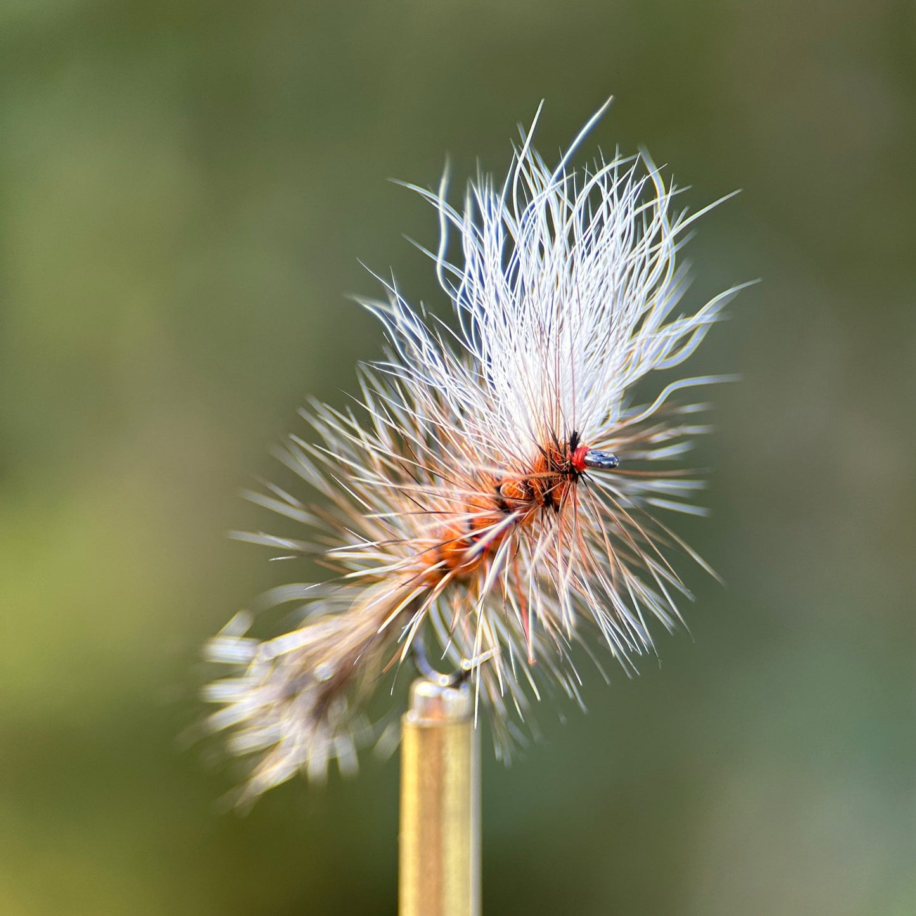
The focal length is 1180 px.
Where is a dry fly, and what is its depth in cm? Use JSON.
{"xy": [485, 473], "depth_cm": 4.2}
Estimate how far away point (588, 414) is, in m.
0.042
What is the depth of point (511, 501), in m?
0.041
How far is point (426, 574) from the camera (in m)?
0.042
